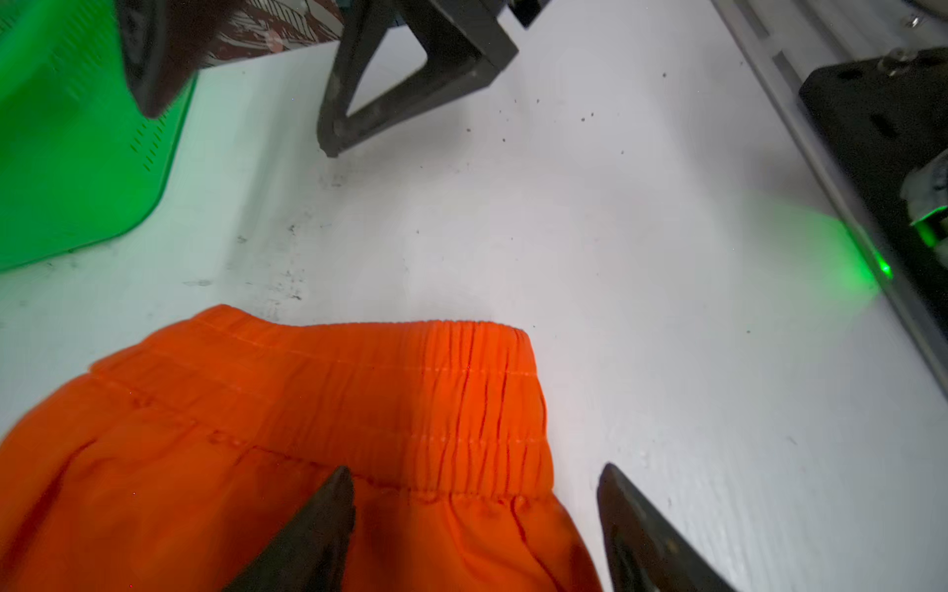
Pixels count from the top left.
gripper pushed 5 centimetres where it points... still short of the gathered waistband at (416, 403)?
No
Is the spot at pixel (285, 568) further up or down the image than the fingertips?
Down.
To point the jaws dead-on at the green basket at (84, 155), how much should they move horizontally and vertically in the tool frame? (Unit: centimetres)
21.6 centimetres left and 6.7 centimetres up.
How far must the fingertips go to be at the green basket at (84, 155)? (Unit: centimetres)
About 26.6 centimetres.
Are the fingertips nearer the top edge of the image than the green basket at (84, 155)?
No.
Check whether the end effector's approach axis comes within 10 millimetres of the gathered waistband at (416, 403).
No
